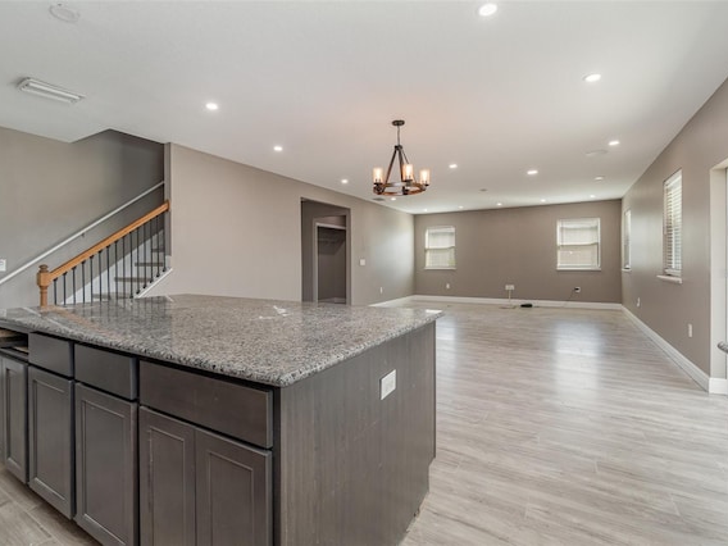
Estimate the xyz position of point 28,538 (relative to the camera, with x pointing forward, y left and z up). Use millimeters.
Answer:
(1617, 1477, -1172)

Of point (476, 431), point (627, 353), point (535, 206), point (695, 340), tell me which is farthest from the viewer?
point (535, 206)

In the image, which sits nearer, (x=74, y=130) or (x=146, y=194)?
(x=74, y=130)

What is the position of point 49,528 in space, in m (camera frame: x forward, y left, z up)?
(1.68, 1.44, -1.17)

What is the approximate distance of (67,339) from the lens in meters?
1.56

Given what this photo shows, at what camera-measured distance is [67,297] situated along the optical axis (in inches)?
180

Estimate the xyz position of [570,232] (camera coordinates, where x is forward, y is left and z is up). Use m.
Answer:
(9.64, -5.24, 1.02)

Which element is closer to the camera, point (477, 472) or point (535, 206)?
point (477, 472)

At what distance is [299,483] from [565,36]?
2946 millimetres

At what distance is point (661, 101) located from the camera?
3504mm

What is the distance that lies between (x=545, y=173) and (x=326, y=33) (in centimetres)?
512

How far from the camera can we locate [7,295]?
408cm

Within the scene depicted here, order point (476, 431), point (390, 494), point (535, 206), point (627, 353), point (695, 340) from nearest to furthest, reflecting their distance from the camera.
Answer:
point (390, 494) < point (476, 431) < point (695, 340) < point (627, 353) < point (535, 206)

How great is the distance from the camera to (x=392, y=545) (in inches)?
61.6

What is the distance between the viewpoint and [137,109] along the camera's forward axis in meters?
3.56

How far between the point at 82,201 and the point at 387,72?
4233 mm

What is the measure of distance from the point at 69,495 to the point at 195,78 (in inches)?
113

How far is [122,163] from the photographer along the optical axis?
16.9 ft

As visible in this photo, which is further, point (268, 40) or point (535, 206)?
point (535, 206)

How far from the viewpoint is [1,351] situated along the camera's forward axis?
1944 millimetres

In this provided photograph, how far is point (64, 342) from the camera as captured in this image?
1.56 metres

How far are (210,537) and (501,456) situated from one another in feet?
6.06

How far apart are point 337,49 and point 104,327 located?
2.22 meters
